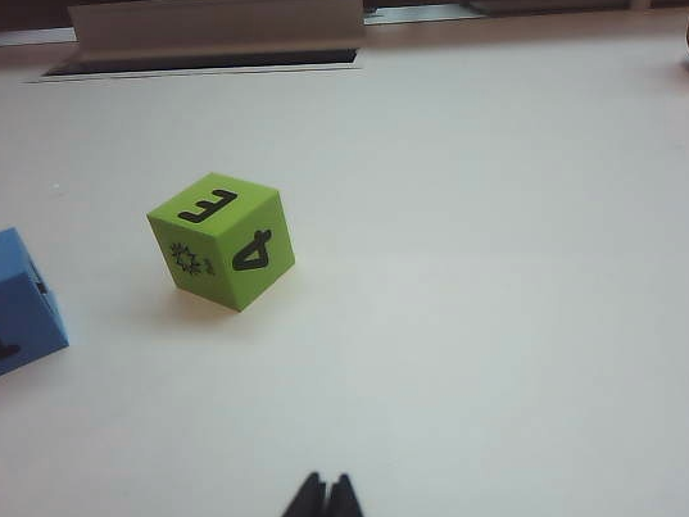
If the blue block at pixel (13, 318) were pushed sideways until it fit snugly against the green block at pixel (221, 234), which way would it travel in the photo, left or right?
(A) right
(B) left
A
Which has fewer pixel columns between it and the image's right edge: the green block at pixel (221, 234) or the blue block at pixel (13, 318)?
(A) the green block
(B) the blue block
A
